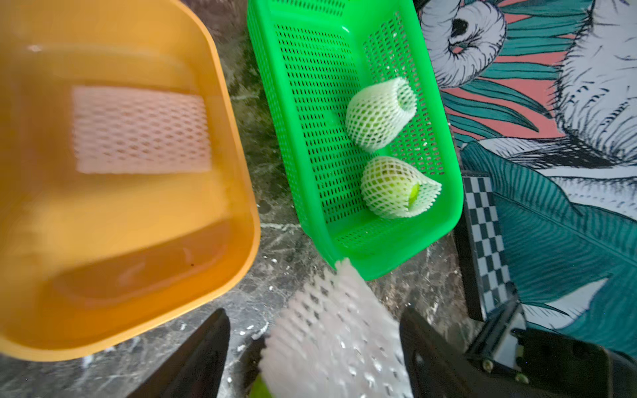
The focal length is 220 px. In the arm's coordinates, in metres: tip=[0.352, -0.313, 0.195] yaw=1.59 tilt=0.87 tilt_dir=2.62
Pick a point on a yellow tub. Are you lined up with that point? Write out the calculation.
Yellow tub: pixel (120, 249)
Spot straight below the gripper: (229, 280)
Error right in the picture: about -0.094 m
Error up in the picture: about 0.029 m
Picture right, in the arm's axes = (cos(yaw), sin(yaw)) = (cos(1.59), sin(1.59)) = (-0.019, 1.000)
Picture up, in the arm's axes = (-sin(yaw), cos(yaw)) = (-1.000, -0.019)
Move = error right * picture right + error up * picture up = -0.094 * (-0.019, 1.000) + 0.029 * (-1.000, -0.019) = (-0.027, -0.095) m
Target = tip + move = (0.352, -0.313) + (-0.027, -0.095) = (0.325, -0.408) m
Length of the move = sqrt((-0.027)^2 + (-0.095)^2) = 0.099 m
Lined up (within 0.02 m)? 0.099 >= 0.02, so no
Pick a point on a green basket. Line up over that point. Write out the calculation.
Green basket: pixel (330, 47)
Spot straight below the gripper: (229, 280)
Error right in the picture: about 0.127 m
Error up in the picture: about 0.330 m
Picture right, in the arm's axes = (cos(yaw), sin(yaw)) = (cos(1.59), sin(1.59)) = (-0.019, 1.000)
Picture up, in the arm's axes = (-sin(yaw), cos(yaw)) = (-1.000, -0.019)
Move = error right * picture right + error up * picture up = 0.127 * (-0.019, 1.000) + 0.330 * (-1.000, -0.019) = (-0.332, 0.121) m
Target = tip + move = (0.352, -0.313) + (-0.332, 0.121) = (0.020, -0.192) m
Length of the move = sqrt((-0.332)^2 + 0.121^2) = 0.353 m
Lined up before the move (within 0.02 m)? 0.353 >= 0.02, so no
